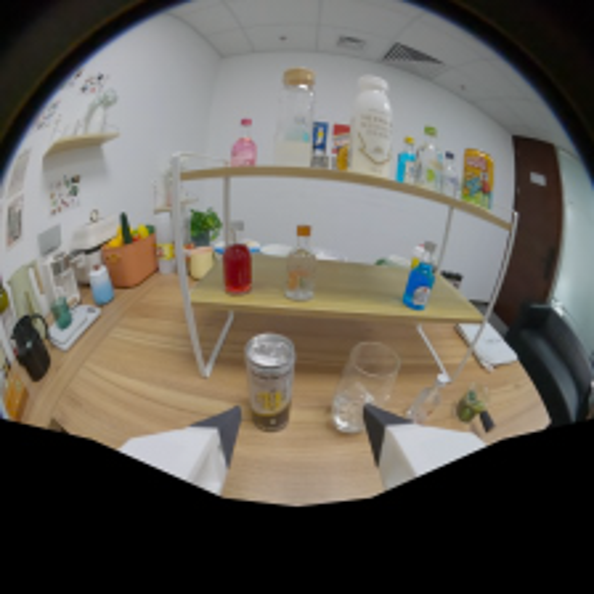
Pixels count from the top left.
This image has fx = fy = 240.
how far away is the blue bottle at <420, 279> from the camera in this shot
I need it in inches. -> About 11 in
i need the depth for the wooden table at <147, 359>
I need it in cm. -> About 38 cm
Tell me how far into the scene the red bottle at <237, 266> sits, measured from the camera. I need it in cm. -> About 29 cm
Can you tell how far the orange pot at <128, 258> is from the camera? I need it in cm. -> About 57 cm
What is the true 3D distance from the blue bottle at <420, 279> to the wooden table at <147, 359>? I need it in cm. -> About 50 cm
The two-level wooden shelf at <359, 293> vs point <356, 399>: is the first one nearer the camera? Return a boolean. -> False
